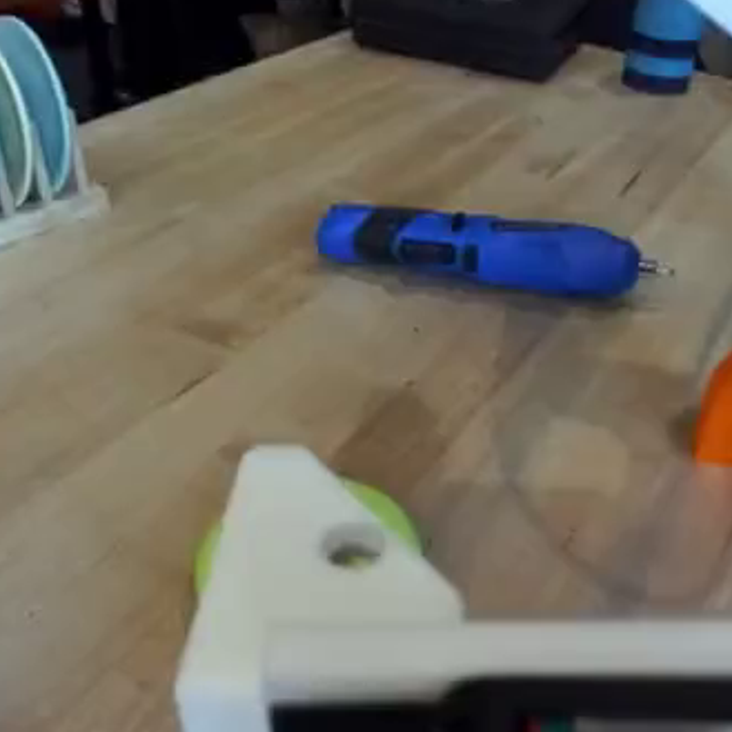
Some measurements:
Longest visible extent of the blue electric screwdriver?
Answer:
Approximately 23.4 centimetres.
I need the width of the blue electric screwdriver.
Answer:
Approximately 4.3 centimetres.
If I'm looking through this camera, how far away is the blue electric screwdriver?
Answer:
Approximately 50.0 centimetres.
